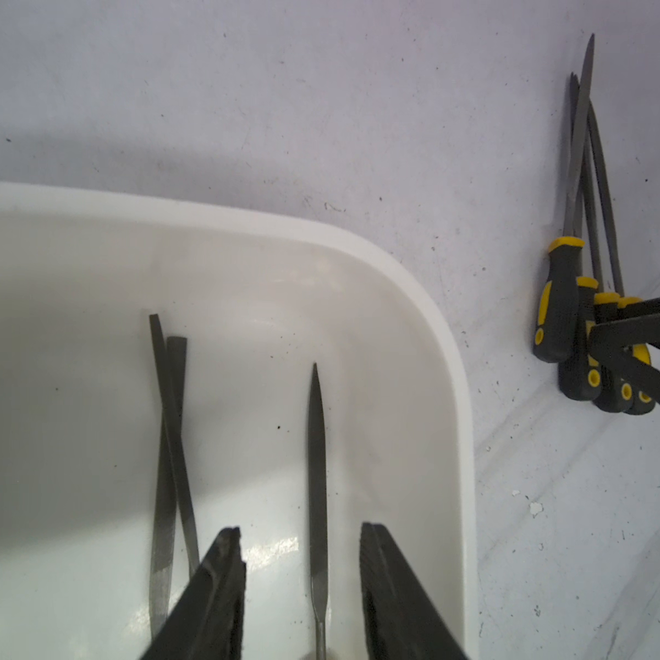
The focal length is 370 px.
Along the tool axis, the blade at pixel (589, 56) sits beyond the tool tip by 20.4 centimetres.
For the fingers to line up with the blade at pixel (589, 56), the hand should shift 17.7 centimetres to the right.
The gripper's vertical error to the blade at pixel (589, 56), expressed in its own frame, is 12.6 centimetres up.
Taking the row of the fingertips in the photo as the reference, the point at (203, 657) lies below it.
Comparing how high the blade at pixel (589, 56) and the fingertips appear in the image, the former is higher.
